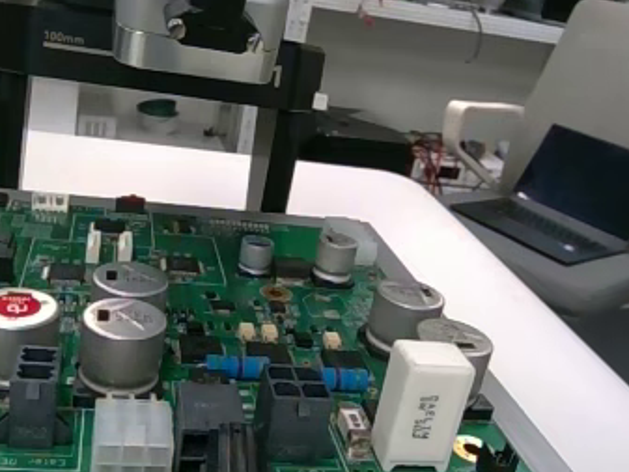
(1) After flipping this image so top swaps with bottom, is the white connector block at pixel (422, 405) on the right or left?
a) left
b) right
Solution: b
(2) In normalised coordinates running from -1 at the right edge to +1 at the left edge, is the green circuit board at pixel (217, 299)'s horizontal coordinate negative or positive?
a) positive
b) negative
Solution: a
